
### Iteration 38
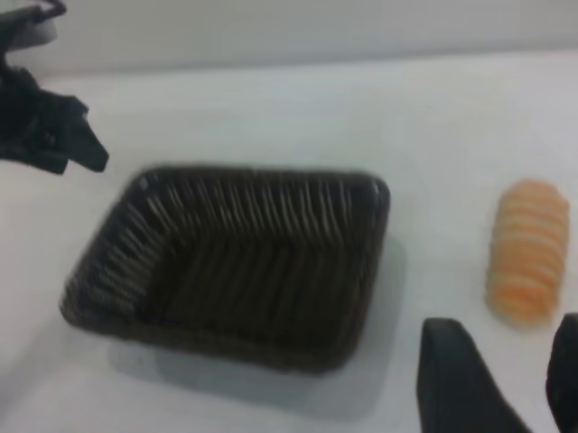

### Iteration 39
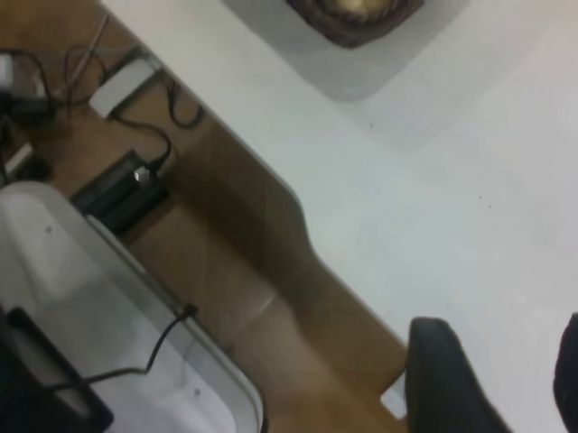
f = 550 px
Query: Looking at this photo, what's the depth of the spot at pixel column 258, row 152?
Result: 45.0 cm or so.
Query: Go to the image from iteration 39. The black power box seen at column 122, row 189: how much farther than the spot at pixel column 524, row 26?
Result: Roughly 83.7 cm farther from the camera.
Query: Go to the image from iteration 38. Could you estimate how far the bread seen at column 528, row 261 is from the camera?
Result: Roughly 47.4 cm.
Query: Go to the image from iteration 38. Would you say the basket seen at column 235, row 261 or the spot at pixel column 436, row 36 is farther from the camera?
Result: The spot at pixel column 436, row 36 is farther.
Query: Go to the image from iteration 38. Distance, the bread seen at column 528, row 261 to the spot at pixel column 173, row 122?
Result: Around 54.3 cm, point to point.
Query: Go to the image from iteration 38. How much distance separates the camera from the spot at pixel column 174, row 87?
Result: Approximately 87.7 cm.
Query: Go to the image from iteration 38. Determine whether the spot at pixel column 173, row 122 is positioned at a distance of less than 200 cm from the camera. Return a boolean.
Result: true
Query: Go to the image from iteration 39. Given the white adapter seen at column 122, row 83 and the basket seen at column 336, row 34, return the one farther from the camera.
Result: the white adapter
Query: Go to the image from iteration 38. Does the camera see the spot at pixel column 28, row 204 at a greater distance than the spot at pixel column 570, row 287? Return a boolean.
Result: true
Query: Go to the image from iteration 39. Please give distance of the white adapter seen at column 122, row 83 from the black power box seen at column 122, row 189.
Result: That's roughly 28.8 cm.
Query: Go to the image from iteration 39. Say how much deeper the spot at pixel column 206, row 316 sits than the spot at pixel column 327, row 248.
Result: 86.0 cm farther.
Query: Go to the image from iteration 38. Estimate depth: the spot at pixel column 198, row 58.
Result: That's 85.5 cm.
